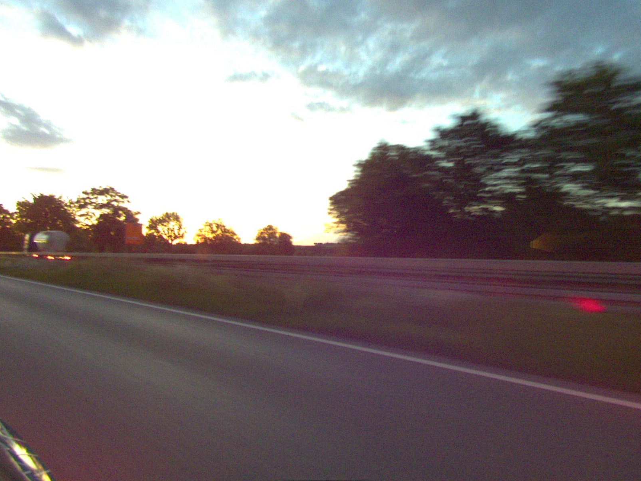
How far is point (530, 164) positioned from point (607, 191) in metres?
3.75

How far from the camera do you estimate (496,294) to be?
7.53m

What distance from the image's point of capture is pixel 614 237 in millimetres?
16535

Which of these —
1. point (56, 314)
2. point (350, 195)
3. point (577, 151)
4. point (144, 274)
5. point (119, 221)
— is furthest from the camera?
point (119, 221)

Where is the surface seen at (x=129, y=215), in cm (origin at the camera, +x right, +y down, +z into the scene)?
(-2630, -330, 5560)

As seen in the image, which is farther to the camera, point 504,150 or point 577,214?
point 504,150

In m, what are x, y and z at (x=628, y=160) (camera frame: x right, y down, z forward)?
(11.71, -2.93, 14.98)

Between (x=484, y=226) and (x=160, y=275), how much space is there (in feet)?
50.8

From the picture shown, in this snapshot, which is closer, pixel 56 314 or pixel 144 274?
pixel 56 314

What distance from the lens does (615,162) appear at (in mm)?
15761

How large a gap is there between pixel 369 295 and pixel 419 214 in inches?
572

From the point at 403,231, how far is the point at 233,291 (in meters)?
15.2

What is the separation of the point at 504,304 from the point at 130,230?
157ft

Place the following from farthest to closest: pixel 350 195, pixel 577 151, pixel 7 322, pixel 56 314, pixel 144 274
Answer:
pixel 350 195 > pixel 577 151 > pixel 144 274 > pixel 56 314 > pixel 7 322

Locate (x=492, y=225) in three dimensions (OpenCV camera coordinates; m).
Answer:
(8.76, -0.76, 20.16)

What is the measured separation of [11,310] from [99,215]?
51.8 m

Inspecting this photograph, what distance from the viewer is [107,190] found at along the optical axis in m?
55.6

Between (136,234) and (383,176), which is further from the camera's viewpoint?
(136,234)

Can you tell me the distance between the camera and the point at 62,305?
10463 millimetres

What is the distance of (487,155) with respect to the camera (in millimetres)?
20614

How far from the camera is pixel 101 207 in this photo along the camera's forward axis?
5565 cm

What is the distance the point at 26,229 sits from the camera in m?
64.9

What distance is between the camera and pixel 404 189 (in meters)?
24.1
